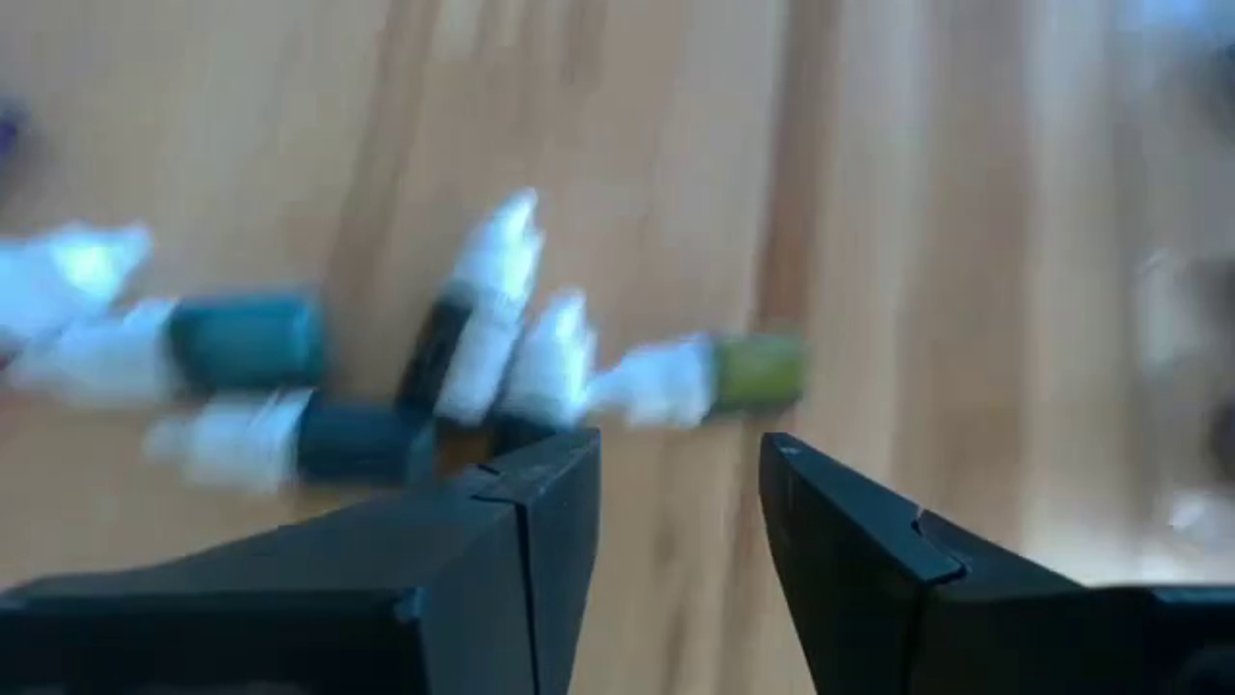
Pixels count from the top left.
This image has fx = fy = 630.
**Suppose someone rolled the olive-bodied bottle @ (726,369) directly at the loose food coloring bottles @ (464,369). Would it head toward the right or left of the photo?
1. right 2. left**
2

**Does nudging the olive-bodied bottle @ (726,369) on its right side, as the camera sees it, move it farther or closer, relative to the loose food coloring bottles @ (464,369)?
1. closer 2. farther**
1

